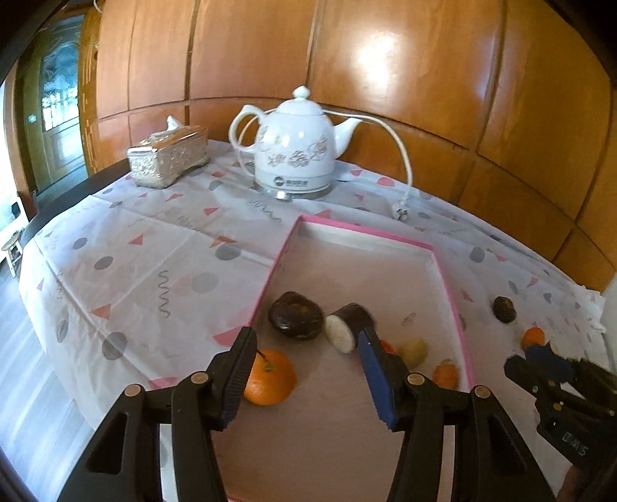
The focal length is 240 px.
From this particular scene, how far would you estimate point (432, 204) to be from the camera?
44.1cm

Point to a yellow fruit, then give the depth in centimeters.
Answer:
(413,351), 17.6 centimeters

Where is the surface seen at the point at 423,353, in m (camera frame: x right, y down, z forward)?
(0.101, 0.073, 0.178)

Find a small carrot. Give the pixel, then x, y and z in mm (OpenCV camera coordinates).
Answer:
(445,375), at (119, 91, 162)

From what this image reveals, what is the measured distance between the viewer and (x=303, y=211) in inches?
14.24

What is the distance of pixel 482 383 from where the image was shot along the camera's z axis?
17.5cm

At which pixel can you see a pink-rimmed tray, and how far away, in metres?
(411, 283), 0.269 metres

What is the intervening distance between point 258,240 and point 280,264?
0.253ft

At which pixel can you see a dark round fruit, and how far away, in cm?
(296, 315), 18.5 cm

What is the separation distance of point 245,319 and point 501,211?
58.6 centimetres

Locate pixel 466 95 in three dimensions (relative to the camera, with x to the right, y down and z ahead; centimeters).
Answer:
(32.5, -35.1, 30.0)

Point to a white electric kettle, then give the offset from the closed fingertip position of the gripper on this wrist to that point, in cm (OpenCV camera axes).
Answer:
(299, 155), offset (-1.1, -21.6, 21.7)

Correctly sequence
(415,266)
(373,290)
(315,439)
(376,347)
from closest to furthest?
(376,347) < (315,439) < (373,290) < (415,266)

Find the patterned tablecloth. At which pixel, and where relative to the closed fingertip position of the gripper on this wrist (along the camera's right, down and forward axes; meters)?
(154,247), offset (-0.203, -0.063, 0.139)

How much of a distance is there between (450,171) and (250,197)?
0.422 m

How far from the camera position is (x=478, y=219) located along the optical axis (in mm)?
429

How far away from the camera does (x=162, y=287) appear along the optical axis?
0.223 meters

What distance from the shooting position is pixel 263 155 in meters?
0.363

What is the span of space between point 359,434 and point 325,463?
0.113ft

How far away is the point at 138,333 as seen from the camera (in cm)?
17.6

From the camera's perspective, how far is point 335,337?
0.622 feet

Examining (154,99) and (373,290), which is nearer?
(373,290)

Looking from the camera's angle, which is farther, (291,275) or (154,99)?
(154,99)
